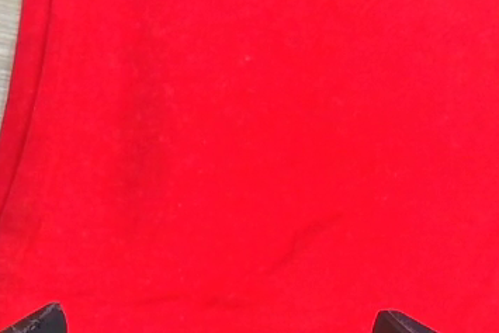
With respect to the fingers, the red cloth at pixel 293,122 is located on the right.
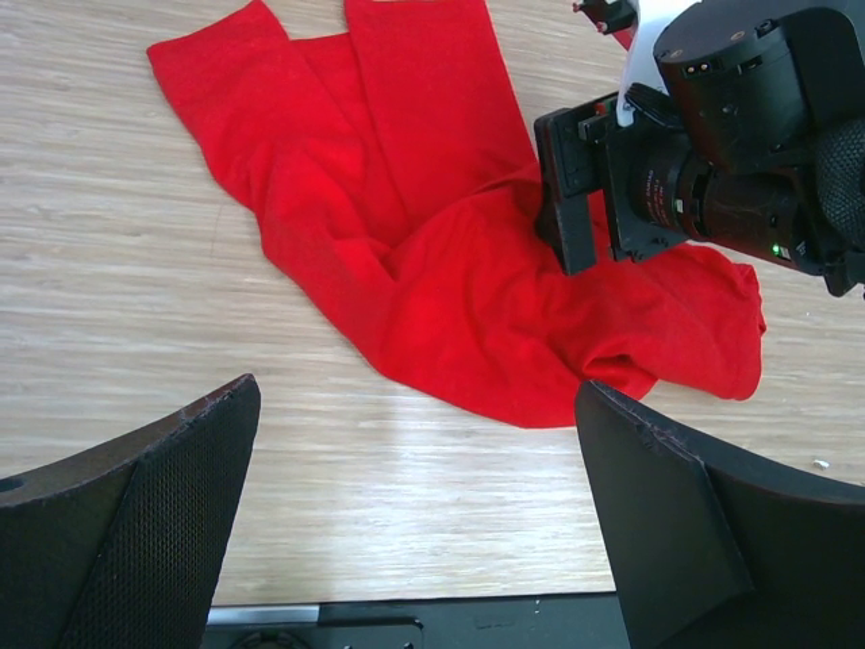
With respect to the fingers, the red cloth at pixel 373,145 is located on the left.
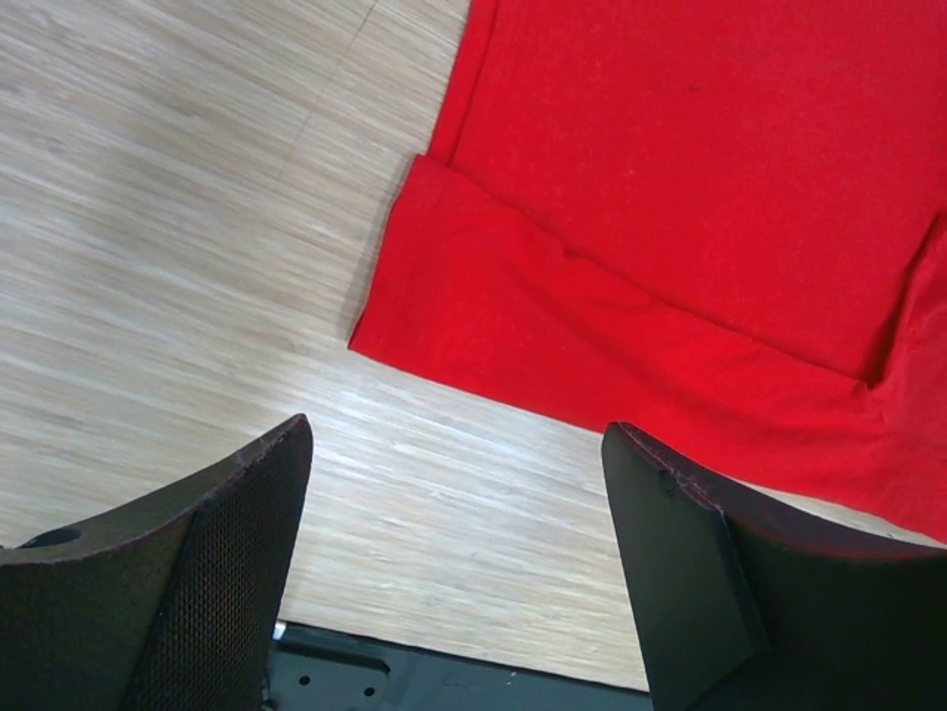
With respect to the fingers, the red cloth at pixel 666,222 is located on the right.
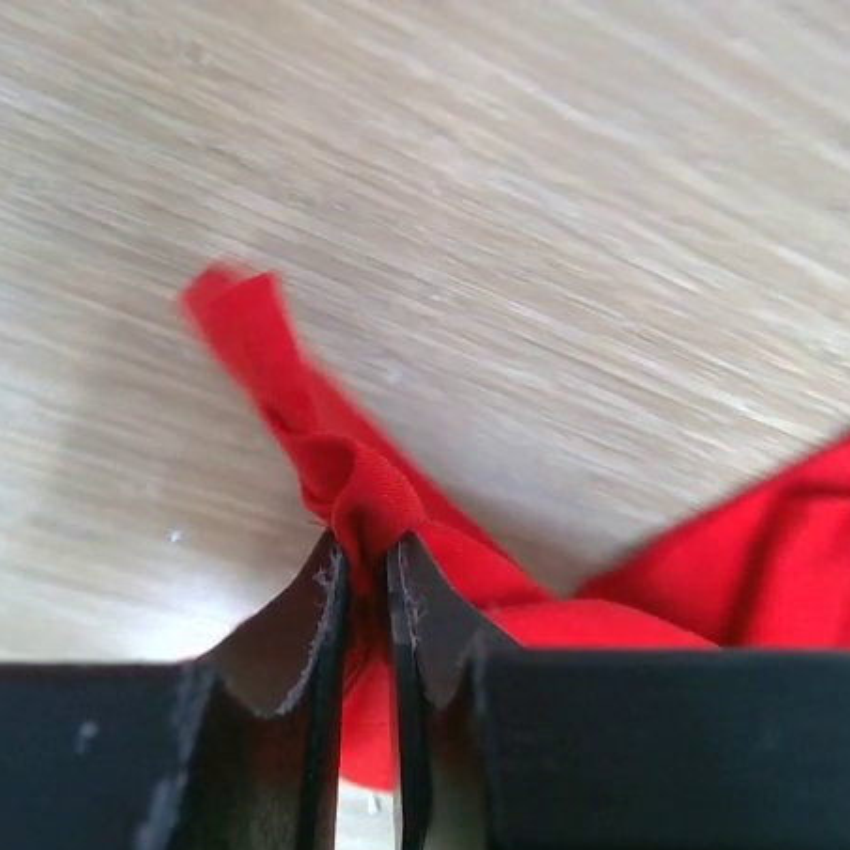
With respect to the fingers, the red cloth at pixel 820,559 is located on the right.
